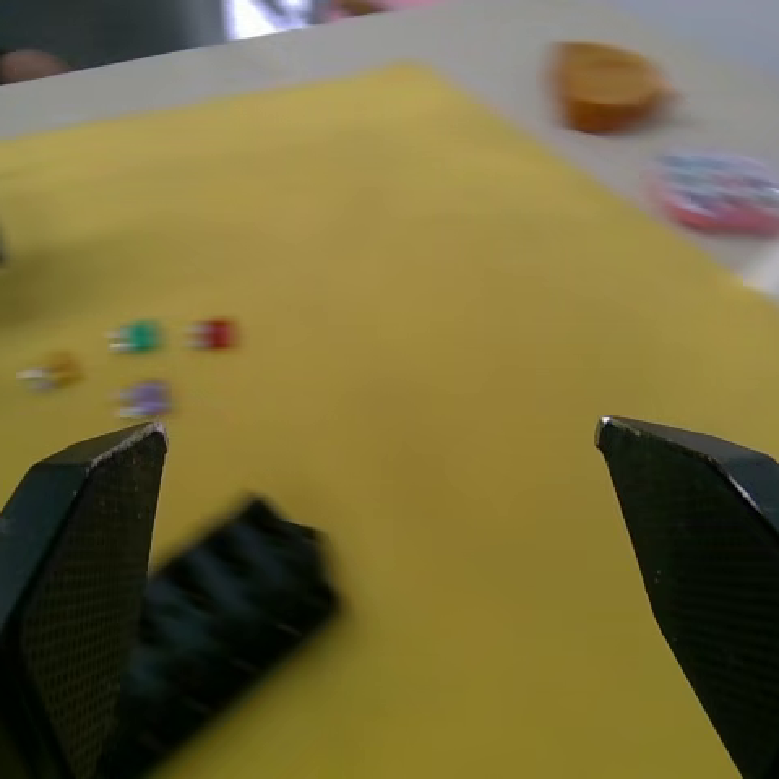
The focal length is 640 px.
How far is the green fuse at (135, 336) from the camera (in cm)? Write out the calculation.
Real span ~ 2.2 cm
Edge pixels: (111, 342), (157, 332)
Apparent span = sqrt((157 - 111)**2 + (342 - 332)**2) = 47 px
Distance from the camera = focal length * real span / apparent span = 640 * 2.2 / 47 = 30.0 cm
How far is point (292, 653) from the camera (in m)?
0.199
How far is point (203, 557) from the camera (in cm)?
19.7
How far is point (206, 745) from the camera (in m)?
0.181
